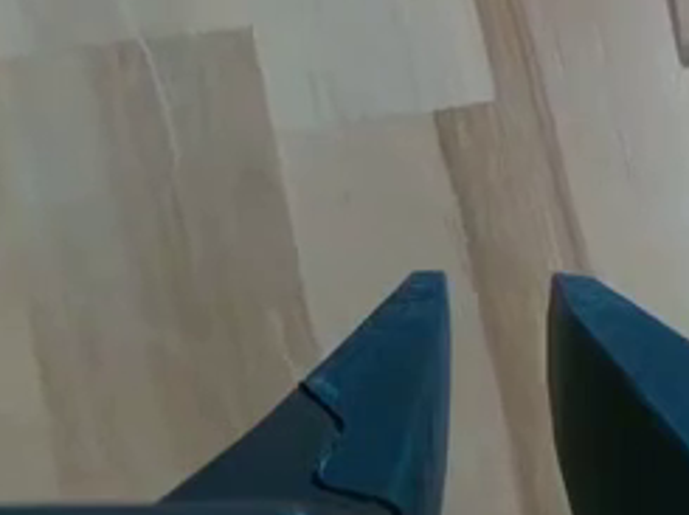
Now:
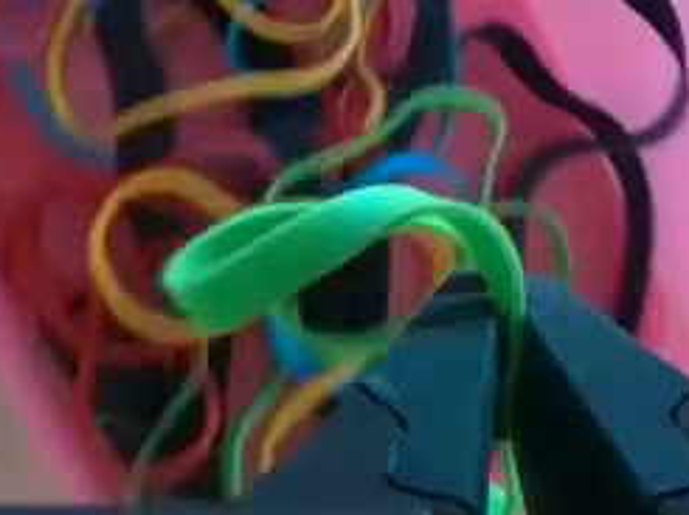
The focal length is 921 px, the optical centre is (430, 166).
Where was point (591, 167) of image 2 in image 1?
out of view
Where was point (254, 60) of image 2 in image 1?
out of view
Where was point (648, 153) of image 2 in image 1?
out of view
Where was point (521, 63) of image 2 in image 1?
out of view
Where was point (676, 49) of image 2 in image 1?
out of view
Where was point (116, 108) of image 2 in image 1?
out of view
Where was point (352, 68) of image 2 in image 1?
out of view
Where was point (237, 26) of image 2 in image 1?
out of view
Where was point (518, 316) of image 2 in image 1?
on the gripper
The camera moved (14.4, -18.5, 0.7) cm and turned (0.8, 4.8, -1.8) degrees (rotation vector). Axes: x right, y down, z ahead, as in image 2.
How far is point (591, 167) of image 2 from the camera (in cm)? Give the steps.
In image 1: out of view, so can't triangulate
Depth ~ 27.6 cm
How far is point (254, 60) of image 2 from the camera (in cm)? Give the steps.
In image 1: out of view, so can't triangulate
Depth ~ 23.0 cm
